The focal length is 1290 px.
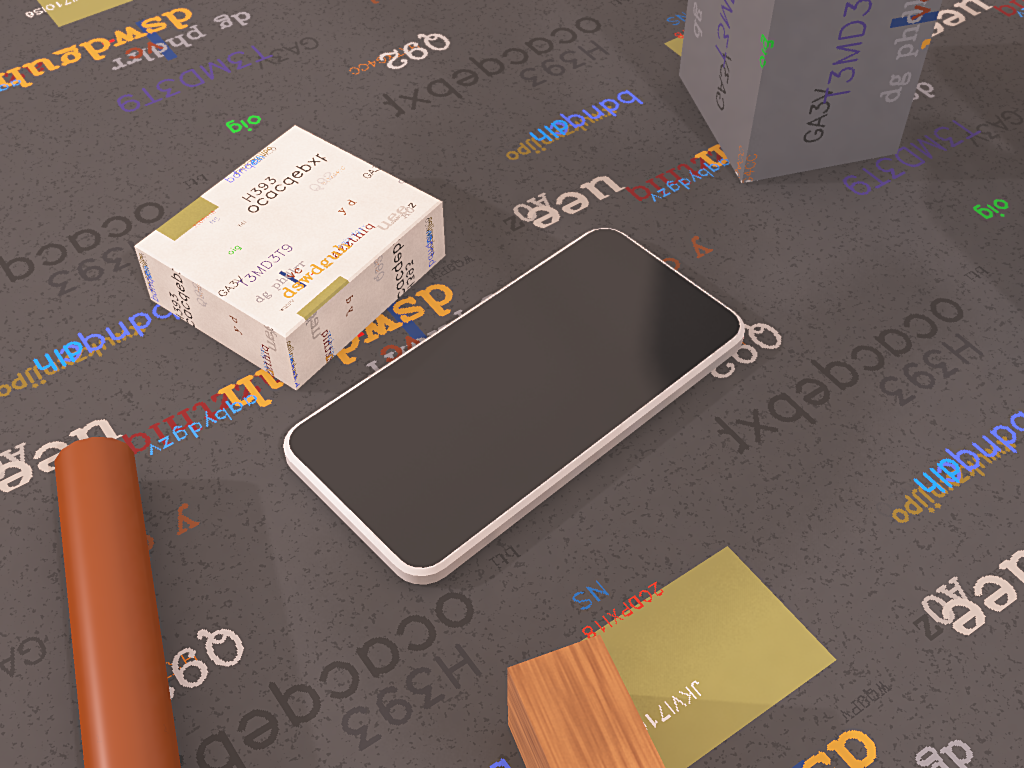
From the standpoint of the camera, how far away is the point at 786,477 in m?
0.427

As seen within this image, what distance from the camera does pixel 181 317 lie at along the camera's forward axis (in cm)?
47.0

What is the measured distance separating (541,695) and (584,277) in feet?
0.598

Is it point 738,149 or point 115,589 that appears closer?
point 115,589

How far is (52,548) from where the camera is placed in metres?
0.409

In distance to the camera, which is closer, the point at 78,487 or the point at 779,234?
the point at 78,487

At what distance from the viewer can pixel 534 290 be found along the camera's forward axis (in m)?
0.470

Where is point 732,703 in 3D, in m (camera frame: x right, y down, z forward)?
(0.064, 0.093, 0.375)

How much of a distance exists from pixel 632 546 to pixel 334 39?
0.966 feet

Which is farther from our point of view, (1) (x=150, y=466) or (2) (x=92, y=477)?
(1) (x=150, y=466)

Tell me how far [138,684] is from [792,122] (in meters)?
0.317

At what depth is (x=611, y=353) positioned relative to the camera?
1.478ft

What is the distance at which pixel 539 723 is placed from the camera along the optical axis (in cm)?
33.4

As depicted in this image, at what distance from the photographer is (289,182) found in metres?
0.476

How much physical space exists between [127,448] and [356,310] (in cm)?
9.4

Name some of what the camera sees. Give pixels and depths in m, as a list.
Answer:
- phone [510,402]: 0.436 m

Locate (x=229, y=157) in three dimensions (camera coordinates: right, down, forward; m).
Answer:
(-0.116, -0.093, 0.530)

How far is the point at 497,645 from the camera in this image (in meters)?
0.387
